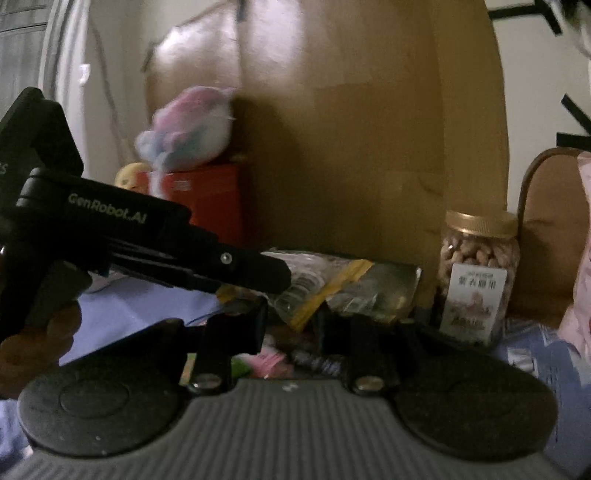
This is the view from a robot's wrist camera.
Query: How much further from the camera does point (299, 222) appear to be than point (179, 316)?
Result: 9.5 centimetres
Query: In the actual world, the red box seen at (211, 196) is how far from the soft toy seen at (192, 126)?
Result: 11.0 centimetres
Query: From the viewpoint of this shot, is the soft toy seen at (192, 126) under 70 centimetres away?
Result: Yes
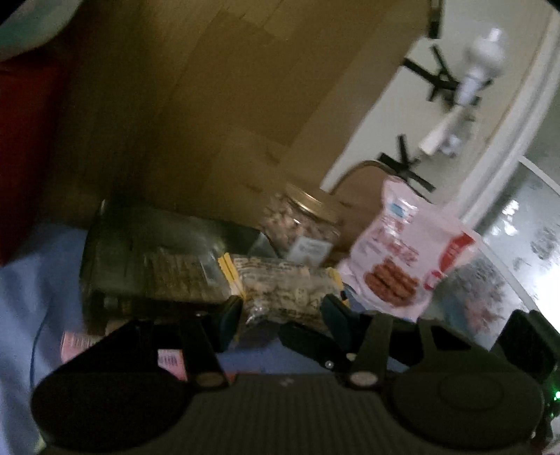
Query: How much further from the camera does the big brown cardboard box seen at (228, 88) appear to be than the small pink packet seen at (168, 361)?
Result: 6.7 centimetres
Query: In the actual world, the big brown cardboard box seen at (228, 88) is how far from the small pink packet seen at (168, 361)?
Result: 28.2 centimetres
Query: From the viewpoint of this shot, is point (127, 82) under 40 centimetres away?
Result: Yes
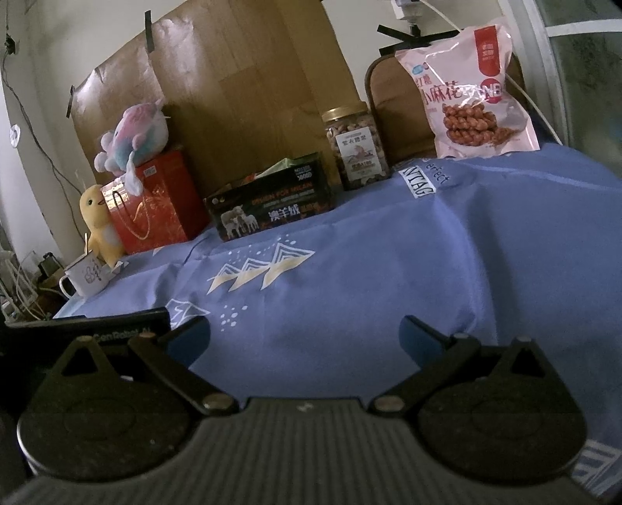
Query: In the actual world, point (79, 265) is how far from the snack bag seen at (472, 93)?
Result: 77.8 centimetres
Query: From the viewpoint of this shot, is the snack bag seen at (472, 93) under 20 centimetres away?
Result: No
